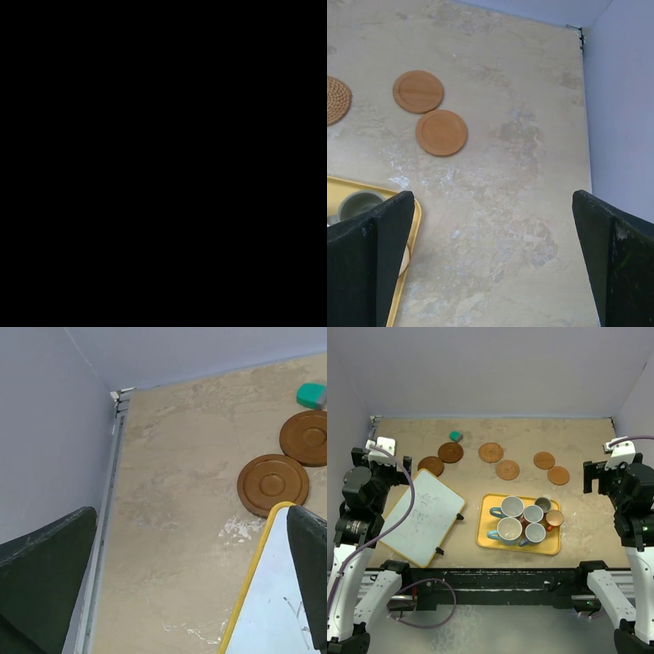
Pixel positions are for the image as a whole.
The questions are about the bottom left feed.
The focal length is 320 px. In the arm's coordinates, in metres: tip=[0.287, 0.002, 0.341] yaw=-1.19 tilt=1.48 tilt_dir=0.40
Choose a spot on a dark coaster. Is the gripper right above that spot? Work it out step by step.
Dark coaster: pixel (273, 485)
Going straight down, the gripper lands at: (248, 603)
Offset right in the image ≈ 0.038 m
Offset up in the image ≈ 0.196 m
Image right, in the arm's axes = (cos(yaw), sin(yaw)) = (cos(-1.19), sin(-1.19)) = (0.372, -0.928)
Image up, in the arm's axes = (-sin(yaw), cos(yaw)) = (0.928, 0.372)
Move = offset right × image right + offset up × image up = 0.038 × (0.372, -0.928) + 0.196 × (0.928, 0.372) = (0.196, 0.038) m
New position = tip + move = (0.287, 0.002) + (0.196, 0.038) = (0.483, 0.040) m
Distance to move = √(0.196² + 0.038²) = 0.200 m
Lined up (within 0.02 m)? 0.200 ≥ 0.02, so no
